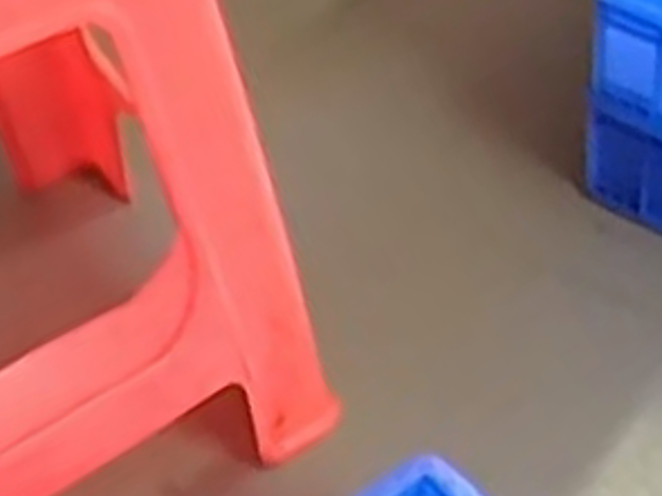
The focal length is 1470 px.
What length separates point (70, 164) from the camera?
46.23 inches

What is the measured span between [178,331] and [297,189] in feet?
1.154

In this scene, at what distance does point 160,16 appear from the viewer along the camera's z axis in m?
0.764

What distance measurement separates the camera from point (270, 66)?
4.377ft

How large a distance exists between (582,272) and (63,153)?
16.17 inches

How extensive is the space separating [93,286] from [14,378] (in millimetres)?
373

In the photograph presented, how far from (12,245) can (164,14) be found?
0.540m

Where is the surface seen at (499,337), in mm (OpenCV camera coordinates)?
(124, 66, 1083)

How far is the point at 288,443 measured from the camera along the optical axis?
98.7cm

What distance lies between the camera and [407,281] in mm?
1142

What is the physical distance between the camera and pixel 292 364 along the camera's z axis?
983 millimetres

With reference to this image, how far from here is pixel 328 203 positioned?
1212mm

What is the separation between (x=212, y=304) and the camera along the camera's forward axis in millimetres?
897

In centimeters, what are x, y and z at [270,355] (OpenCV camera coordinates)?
(-3.7, 6.8, 95.7)

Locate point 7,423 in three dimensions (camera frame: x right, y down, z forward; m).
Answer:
(-0.178, 0.096, 0.857)

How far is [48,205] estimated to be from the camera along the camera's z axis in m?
1.199

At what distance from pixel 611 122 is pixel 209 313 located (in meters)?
0.362
